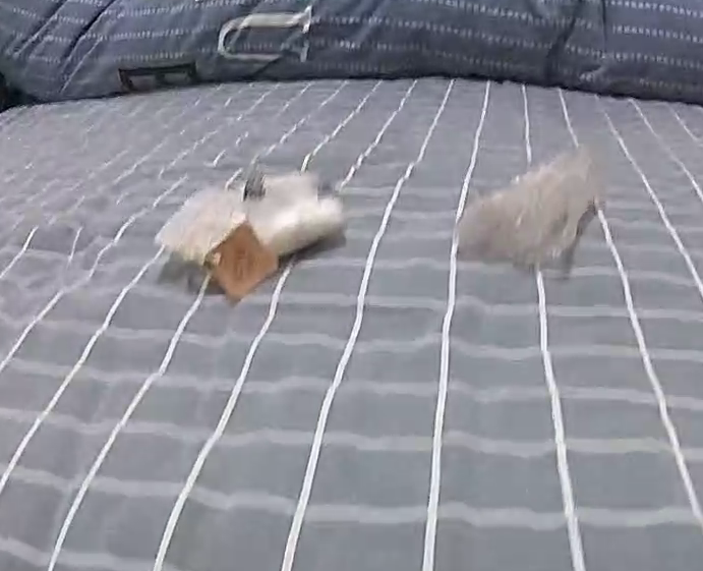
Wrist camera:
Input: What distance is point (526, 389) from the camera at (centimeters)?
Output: Approximately 26.0 centimeters.
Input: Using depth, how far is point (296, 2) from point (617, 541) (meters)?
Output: Around 0.849 meters.
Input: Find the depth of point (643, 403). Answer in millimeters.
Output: Estimated at 245 millimeters.
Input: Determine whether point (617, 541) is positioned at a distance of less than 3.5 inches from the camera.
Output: no
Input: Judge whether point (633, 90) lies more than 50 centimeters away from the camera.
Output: yes
